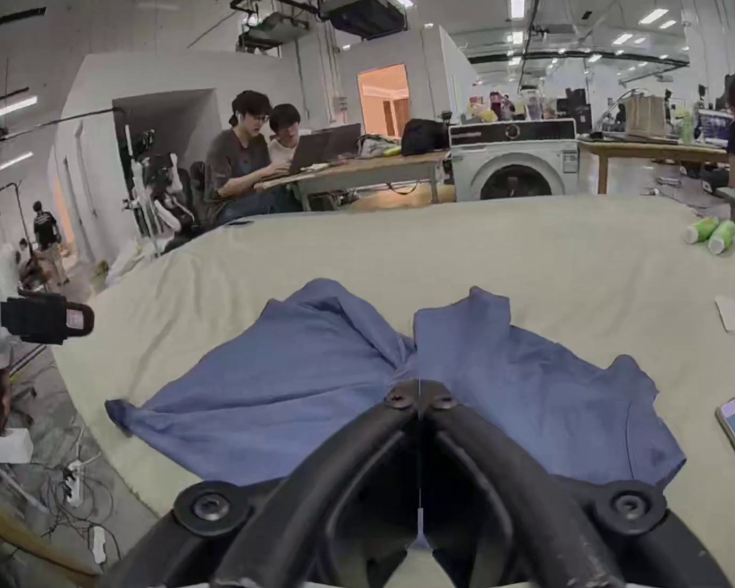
[request] Would you say the spot at pixel (530,324) sits under 46 centimeters away from the camera? Return JSON.
[reply] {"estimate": true}
[request] What's the straight distance from the spot at pixel (642,110) over to the spot at pixel (530,324)? In centimetres, please. Round it. Return JSON.
[reply] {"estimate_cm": 131}
[request] What's the camera-distance offset of the spot at pixel (266,28) beyond the spot at pixel (583,360)? In centimetres, please. Round it. Return JSON.
[reply] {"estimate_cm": 361}
[request] What's the distance from my viewpoint to the spot at pixel (649,188)? In centimetres, please. Round it. Return JSON.
[reply] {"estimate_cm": 223}
[request] What's nearer the camera in this picture, the spot at pixel (642,110) or the spot at pixel (385,265)? Return JSON.
[reply] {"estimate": "spot at pixel (385,265)"}
[request] Camera distance of the spot at pixel (176,196)? In centimetres, please. Round it. Return JSON.
[reply] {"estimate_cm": 281}
